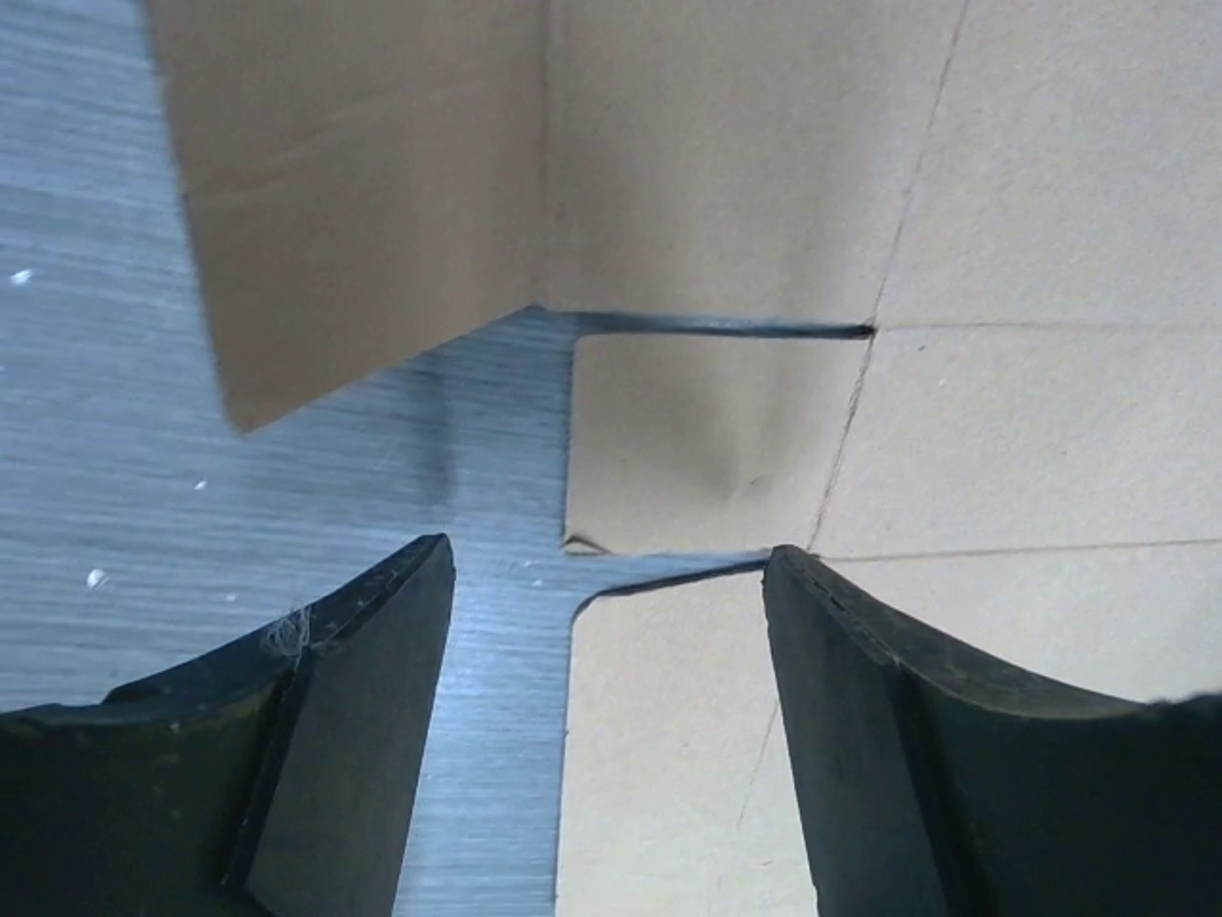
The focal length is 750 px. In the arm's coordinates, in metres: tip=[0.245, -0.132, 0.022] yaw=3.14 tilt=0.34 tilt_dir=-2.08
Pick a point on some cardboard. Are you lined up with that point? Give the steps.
Cardboard: pixel (413, 170)
Where the gripper would land: (591, 506)
Gap right in the image ≈ -0.028 m
Gap up in the image ≈ 0.072 m
Image right, in the arm's axes = (cos(yaw), sin(yaw)) = (cos(3.14), sin(3.14)) = (-1.000, 0.002)
Image up, in the arm's axes = (-sin(yaw), cos(yaw)) = (-0.002, -1.000)
Move = gap right · image right + gap up · image up = -0.028 · (-1.000, 0.002) + 0.072 · (-0.002, -1.000) = (0.028, -0.072) m
Goal = tip + move = (0.245, -0.132) + (0.028, -0.072) = (0.273, -0.204) m
Distance to move = √(0.028² + (-0.072)²) = 0.077 m
Lined up (within 0.02 m)? 0.077 ≥ 0.02, so no
